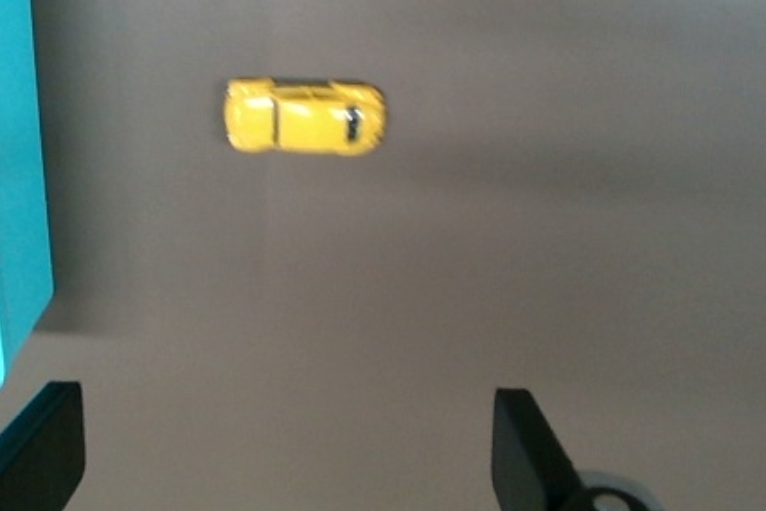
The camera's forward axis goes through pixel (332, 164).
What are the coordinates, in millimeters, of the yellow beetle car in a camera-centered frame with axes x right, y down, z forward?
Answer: (-42, -34, 452)
